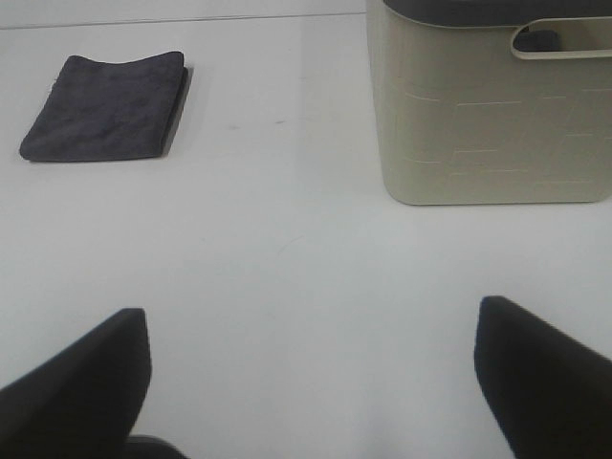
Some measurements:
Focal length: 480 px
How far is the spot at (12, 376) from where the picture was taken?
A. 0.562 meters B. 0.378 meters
B.
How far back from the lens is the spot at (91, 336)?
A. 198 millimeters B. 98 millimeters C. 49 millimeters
B.
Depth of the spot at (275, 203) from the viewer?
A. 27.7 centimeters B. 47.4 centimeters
B.
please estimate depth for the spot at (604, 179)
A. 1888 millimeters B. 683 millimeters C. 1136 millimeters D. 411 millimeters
D.
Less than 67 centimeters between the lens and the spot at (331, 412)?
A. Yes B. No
A.
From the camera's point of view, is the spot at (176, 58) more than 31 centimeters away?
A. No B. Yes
B.
